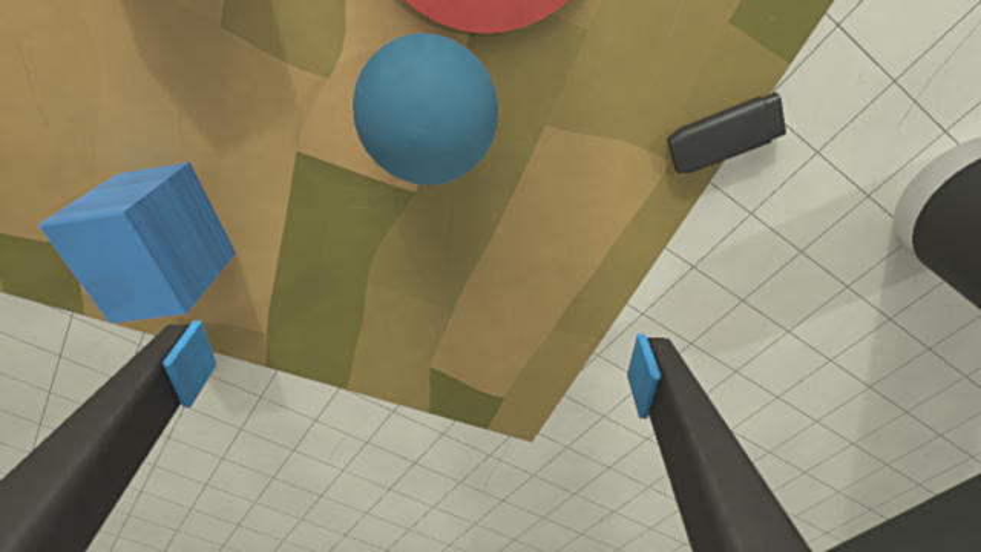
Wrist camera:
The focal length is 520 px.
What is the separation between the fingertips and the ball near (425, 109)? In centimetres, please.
Approx. 9.0 cm

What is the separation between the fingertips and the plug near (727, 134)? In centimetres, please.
Approx. 17.4 cm

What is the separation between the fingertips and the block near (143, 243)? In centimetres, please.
Approx. 15.4 cm

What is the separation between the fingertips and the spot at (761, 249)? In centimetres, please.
Approx. 21.4 cm

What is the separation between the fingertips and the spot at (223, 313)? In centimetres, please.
Approx. 21.9 cm

